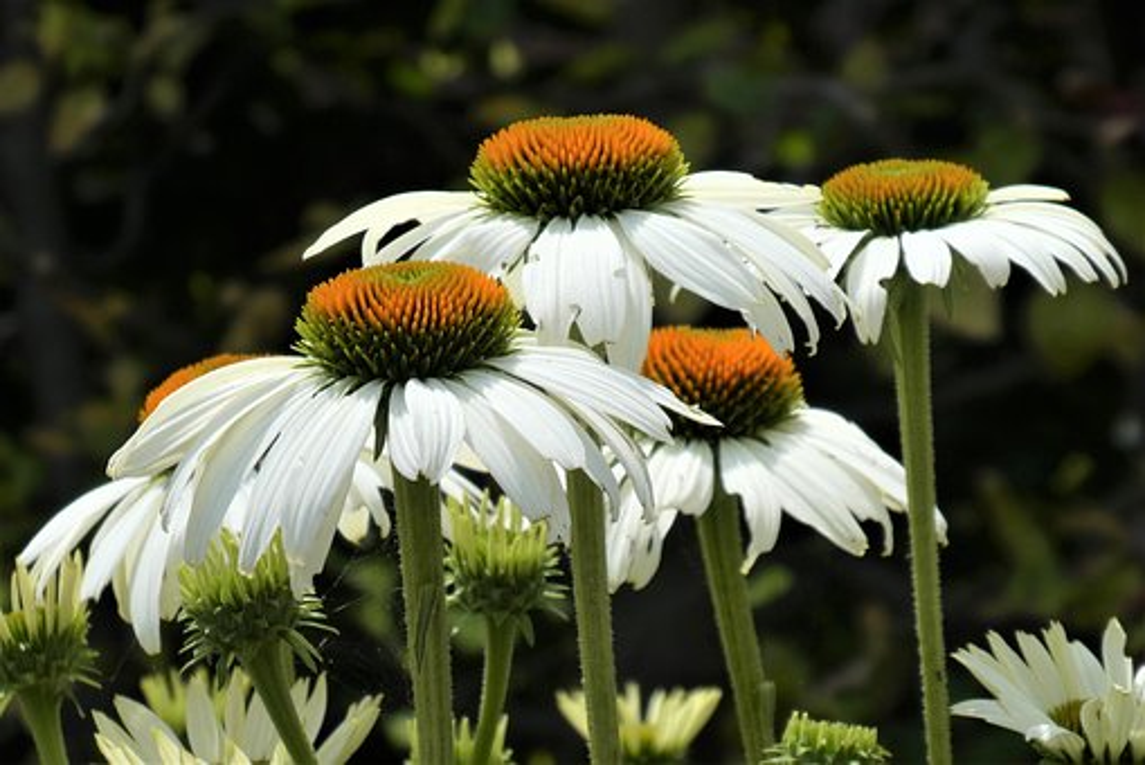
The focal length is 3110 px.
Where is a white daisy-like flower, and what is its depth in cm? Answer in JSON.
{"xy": [397, 403], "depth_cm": 45.1}
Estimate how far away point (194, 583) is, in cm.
48.3
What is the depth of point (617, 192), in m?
0.508
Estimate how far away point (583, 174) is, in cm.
50.8
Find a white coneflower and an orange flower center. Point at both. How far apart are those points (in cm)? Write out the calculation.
White coneflower: at (608, 232), depth ≈ 49.2 cm
Orange flower center: at (406, 320), depth ≈ 46.2 cm
Gap across the image ≈ 3.4 cm
Depth gap = 49.2 - 46.2 = 3.0 cm
Straight-line distance = √(gap across the image² + depth gap²) = √(3.4² + 3.0²) = 4.5 cm
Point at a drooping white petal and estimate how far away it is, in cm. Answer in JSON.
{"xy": [199, 412], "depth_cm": 44.8}
